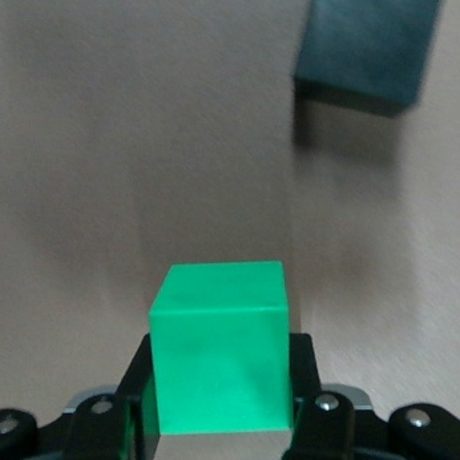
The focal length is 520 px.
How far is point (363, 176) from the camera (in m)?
0.168
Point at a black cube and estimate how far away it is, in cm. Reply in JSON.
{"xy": [371, 31], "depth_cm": 13.4}
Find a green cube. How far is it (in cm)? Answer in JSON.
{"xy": [221, 347], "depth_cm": 12.6}
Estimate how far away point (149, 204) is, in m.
0.175
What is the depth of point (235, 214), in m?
0.172
